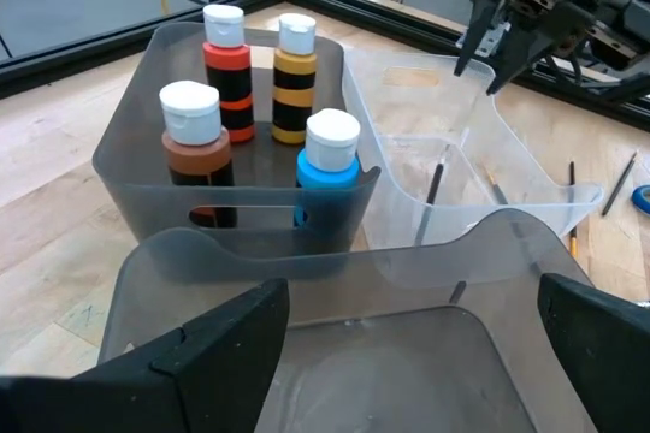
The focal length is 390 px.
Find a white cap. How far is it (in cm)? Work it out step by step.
Position in the image: (187, 96)
Edges: (187, 81), (193, 145)
Apparent size = sqrt((193 - 187)^2 + (145 - 81)^2) = 64 px
True size ≈ 3.4 cm
Distance = focal length * true size / apparent size = 390 * 3.4 / 64 = 20.7 cm
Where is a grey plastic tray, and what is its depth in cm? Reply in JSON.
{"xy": [154, 203], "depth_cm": 19.2}
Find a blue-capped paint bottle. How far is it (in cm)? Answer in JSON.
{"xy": [326, 164], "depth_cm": 20.7}
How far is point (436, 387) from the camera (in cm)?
23.2
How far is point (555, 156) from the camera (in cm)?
45.6
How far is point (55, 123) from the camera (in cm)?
32.3
